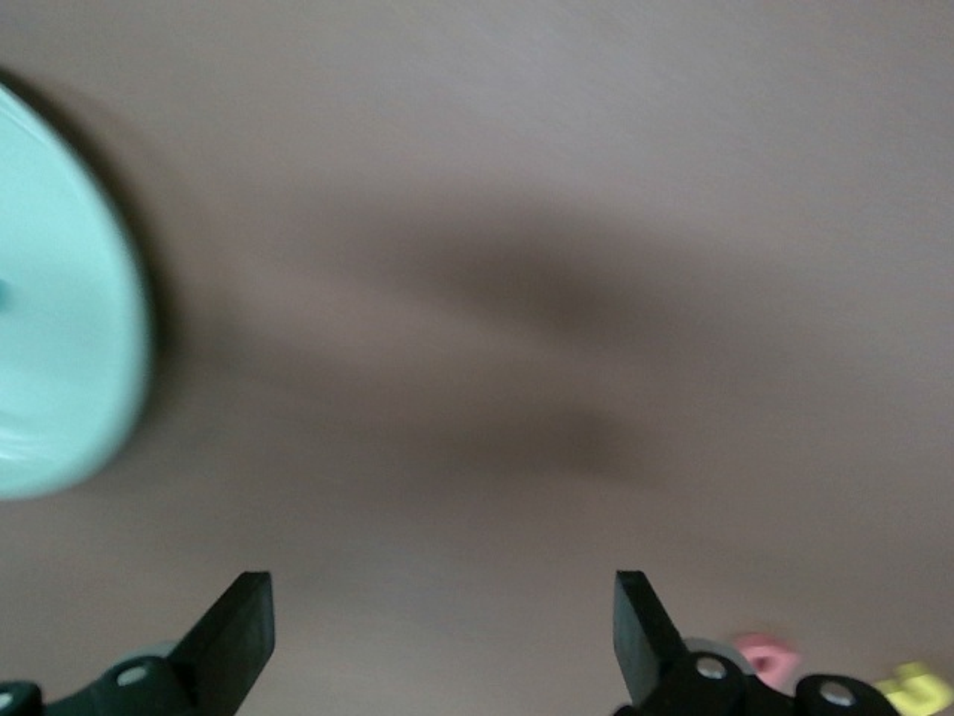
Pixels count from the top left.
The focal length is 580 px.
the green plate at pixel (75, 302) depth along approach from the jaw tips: 9.3 centimeters
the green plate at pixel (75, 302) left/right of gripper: Left
